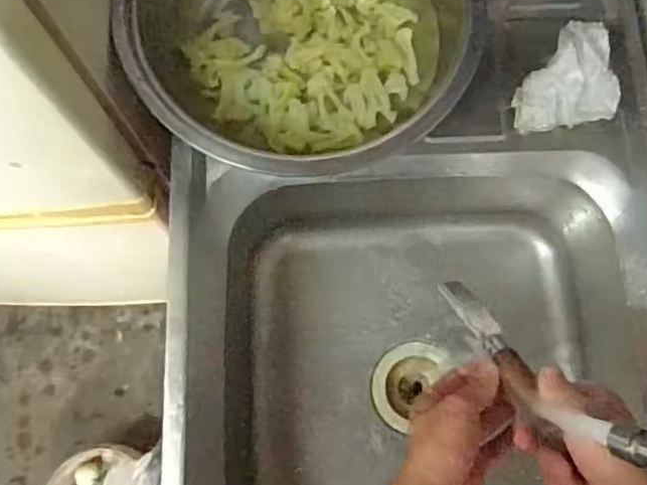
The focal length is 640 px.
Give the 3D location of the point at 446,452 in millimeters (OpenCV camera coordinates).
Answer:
(89, 151, 466)

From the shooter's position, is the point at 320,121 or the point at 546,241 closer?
the point at 320,121

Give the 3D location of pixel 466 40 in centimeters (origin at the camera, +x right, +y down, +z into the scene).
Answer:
(13.4, -18.8, 58.9)

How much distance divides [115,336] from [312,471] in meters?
0.79

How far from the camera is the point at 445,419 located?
1.589ft

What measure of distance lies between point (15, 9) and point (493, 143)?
0.47m

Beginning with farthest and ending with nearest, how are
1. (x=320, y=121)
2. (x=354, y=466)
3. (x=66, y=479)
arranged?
(x=66, y=479) > (x=354, y=466) > (x=320, y=121)

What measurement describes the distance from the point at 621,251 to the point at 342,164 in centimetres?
30.7

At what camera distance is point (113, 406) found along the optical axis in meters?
1.42

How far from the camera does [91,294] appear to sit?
141.9cm

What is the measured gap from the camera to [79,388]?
141.4 cm

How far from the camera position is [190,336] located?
0.62 meters

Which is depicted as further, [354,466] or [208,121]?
[354,466]

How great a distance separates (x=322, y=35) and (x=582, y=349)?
1.533 ft

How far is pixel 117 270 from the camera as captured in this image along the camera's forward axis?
141.6cm

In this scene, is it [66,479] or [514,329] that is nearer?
[514,329]

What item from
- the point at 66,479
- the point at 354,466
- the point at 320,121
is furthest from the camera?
the point at 66,479

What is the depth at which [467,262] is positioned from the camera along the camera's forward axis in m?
0.81

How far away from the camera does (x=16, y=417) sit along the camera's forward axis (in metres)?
1.40

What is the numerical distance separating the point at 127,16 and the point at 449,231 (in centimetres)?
45.0

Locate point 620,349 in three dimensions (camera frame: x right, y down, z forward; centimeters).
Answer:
(30.8, 11.0, 65.9)

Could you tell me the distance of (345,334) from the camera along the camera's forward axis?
79.7cm

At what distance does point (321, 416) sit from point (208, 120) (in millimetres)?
370
